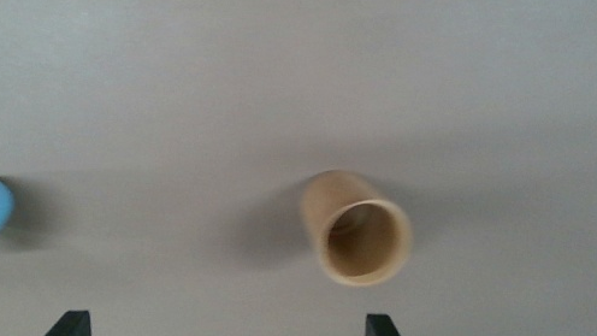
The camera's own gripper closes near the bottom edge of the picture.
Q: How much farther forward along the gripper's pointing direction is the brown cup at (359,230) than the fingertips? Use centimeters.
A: 34.4 centimeters
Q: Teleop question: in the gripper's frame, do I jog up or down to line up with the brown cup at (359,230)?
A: Down
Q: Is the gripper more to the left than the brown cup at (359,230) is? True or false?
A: True
